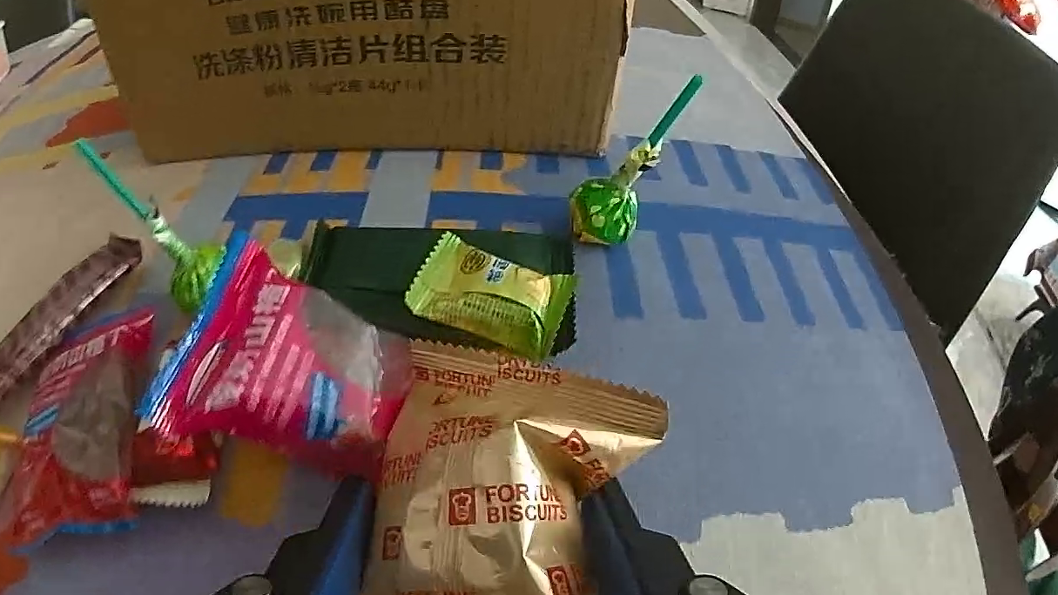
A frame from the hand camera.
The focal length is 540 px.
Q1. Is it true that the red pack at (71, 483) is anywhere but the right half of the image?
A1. yes

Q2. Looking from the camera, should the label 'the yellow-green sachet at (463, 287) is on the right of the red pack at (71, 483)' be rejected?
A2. no

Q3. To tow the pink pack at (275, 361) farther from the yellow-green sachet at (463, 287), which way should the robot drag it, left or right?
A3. left

